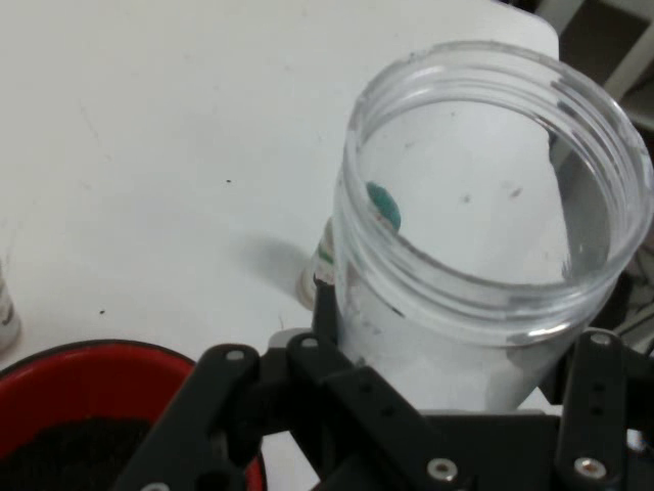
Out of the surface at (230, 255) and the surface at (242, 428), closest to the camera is the surface at (242, 428).
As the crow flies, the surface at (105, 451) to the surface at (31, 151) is 22.8cm.
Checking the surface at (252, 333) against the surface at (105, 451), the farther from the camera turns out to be the surface at (252, 333).
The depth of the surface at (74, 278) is 39.9cm.
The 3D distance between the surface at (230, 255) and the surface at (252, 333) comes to 6.2cm.
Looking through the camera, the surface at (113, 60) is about 50.7cm away.
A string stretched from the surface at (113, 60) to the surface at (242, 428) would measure 44.6cm.
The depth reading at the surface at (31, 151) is 44.2cm.
